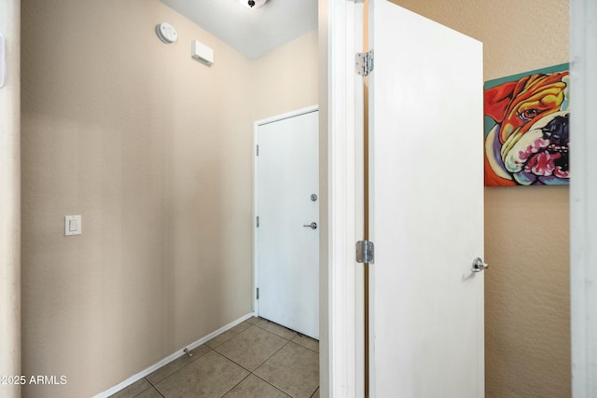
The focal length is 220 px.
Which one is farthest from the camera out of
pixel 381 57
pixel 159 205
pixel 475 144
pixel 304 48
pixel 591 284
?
pixel 304 48

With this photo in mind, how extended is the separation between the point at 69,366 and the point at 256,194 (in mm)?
1754

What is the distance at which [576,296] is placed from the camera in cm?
32

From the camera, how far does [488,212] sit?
1.27 m

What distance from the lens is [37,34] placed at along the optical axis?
3.96ft

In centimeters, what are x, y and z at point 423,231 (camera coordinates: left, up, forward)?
(-54, -14, 96)

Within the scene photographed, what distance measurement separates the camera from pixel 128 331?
153cm

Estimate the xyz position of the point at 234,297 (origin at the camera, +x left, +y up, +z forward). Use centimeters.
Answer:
(64, -99, 223)

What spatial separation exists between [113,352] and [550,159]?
2.74m

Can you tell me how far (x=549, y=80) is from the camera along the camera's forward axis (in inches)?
42.1

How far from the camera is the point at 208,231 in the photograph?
6.61ft

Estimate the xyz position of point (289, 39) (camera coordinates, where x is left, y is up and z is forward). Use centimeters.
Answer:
(8, 150, 208)

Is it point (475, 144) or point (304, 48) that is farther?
point (304, 48)

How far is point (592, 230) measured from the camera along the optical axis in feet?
1.02

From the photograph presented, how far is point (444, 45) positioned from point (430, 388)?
1.56 m

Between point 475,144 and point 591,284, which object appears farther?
point 475,144

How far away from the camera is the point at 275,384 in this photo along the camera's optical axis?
1516 millimetres

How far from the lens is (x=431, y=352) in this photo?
0.99 m

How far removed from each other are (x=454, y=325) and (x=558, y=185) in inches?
33.2

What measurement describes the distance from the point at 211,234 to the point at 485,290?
6.65 ft

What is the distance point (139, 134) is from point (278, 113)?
3.90ft

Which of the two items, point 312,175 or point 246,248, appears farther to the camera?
point 246,248

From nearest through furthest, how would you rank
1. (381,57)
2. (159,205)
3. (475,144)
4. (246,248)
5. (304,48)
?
(381,57) → (475,144) → (159,205) → (304,48) → (246,248)
